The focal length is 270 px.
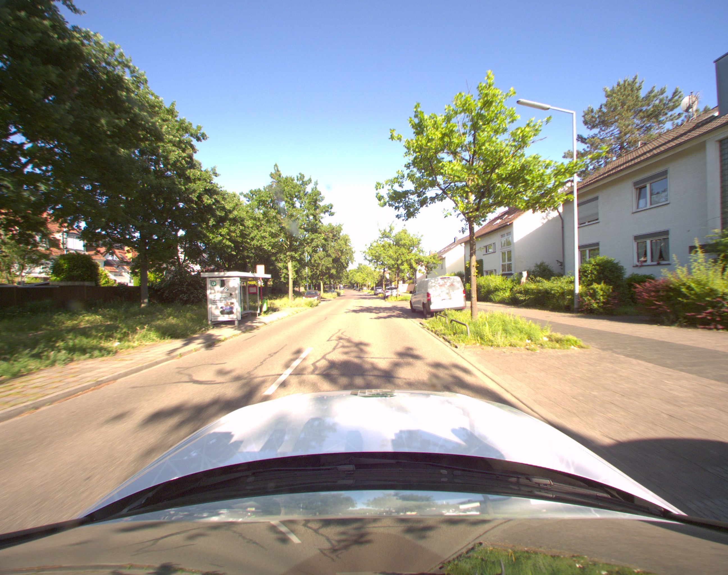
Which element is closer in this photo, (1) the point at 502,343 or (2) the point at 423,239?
(1) the point at 502,343

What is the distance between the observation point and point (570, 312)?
1156 centimetres

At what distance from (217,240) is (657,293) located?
74.7ft

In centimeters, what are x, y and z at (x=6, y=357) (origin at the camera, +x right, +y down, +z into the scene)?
(-755, 147, 568)

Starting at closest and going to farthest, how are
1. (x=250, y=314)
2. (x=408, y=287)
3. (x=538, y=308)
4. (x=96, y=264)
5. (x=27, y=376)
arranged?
(x=27, y=376), (x=538, y=308), (x=250, y=314), (x=96, y=264), (x=408, y=287)

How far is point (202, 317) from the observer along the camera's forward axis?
1296cm

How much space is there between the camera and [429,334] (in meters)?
8.79

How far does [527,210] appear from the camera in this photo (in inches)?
337

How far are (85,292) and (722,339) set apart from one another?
3035 cm

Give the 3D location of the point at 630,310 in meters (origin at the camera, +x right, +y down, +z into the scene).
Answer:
(10.07, 0.94, 10.50)

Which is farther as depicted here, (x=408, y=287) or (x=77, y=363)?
(x=408, y=287)

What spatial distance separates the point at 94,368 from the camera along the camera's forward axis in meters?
5.95

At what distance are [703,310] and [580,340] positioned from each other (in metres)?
3.70

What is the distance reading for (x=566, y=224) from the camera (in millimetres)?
19008

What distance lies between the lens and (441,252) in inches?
1994

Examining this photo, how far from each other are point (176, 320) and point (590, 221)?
2502 centimetres

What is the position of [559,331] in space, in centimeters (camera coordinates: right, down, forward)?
(478, 113, 684)

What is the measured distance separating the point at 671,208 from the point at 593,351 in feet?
41.3

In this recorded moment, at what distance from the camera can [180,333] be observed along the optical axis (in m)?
9.44

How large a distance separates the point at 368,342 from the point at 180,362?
4.62 metres

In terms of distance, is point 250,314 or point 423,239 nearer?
point 250,314

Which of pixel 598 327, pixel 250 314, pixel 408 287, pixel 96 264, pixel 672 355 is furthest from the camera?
pixel 408 287

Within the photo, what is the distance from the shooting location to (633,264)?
14347 millimetres
